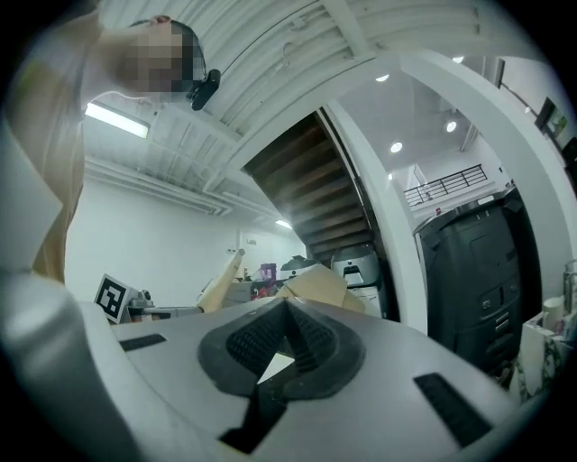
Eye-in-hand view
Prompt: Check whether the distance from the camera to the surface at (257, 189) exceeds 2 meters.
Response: Yes

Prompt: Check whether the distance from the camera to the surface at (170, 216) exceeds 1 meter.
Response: Yes

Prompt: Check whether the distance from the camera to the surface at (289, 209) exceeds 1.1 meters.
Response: Yes

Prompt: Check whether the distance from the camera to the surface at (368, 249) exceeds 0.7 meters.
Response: Yes

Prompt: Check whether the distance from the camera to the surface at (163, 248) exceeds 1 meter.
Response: Yes

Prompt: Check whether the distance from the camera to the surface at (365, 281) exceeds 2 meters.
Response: No

